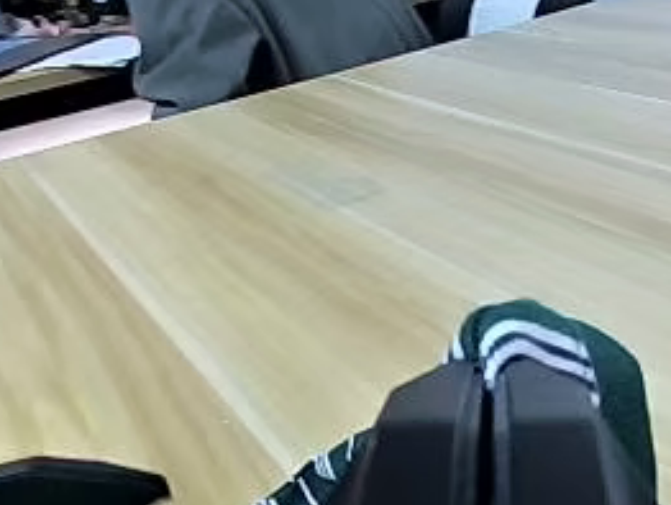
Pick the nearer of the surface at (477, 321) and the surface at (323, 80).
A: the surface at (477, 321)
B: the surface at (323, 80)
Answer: A: the surface at (477, 321)
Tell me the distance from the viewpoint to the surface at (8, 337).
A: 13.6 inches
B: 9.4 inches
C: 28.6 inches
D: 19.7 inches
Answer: D: 19.7 inches
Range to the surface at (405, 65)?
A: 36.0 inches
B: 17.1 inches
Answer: A: 36.0 inches
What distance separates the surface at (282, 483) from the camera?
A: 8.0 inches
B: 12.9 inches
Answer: B: 12.9 inches
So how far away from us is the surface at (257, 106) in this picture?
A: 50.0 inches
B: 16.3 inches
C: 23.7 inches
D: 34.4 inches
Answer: D: 34.4 inches
